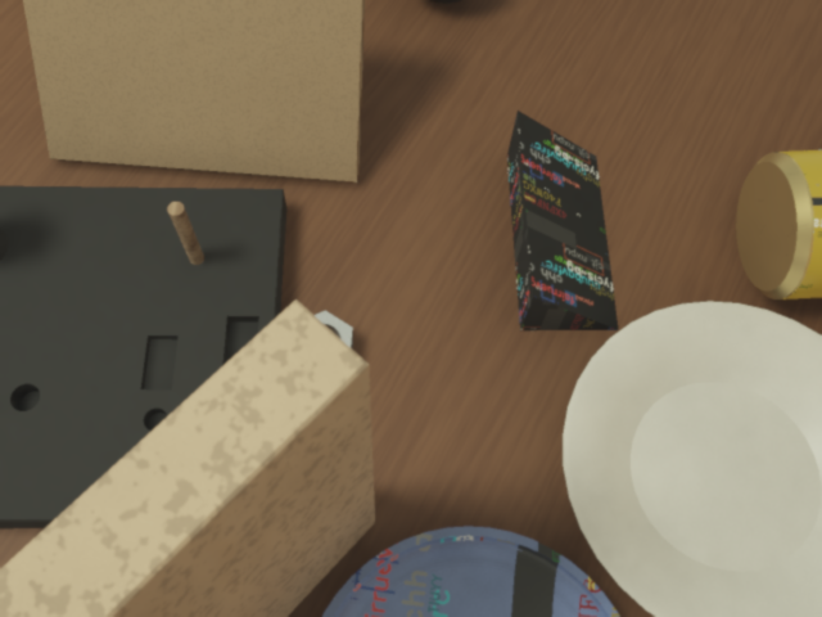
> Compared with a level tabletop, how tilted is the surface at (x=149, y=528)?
About 0°.
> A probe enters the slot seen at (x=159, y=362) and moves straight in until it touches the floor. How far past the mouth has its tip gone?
About 0.004 m.
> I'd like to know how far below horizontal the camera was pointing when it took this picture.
About 66°.
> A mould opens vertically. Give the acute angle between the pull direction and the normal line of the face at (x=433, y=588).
About 0°.
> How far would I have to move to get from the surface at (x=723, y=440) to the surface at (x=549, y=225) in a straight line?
About 0.121 m.
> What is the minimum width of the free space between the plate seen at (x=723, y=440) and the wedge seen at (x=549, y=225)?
About 0.015 m.
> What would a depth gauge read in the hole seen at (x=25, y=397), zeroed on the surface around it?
About 0.010 m.
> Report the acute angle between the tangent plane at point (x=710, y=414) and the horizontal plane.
About 0°.
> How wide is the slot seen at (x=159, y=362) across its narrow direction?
About 0.013 m.
